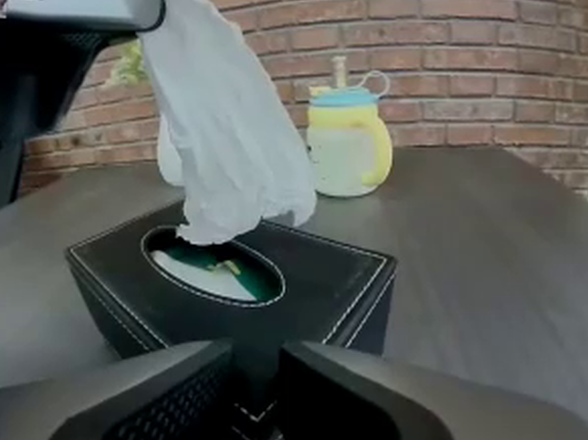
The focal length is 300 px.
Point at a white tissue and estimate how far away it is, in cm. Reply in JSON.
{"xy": [219, 122], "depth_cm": 15.1}
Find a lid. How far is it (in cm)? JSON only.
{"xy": [342, 97], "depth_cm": 42.4}
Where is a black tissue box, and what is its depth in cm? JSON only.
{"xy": [332, 275], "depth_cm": 16.0}
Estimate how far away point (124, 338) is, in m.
0.163
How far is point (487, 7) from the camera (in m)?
0.526
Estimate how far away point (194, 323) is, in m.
0.137
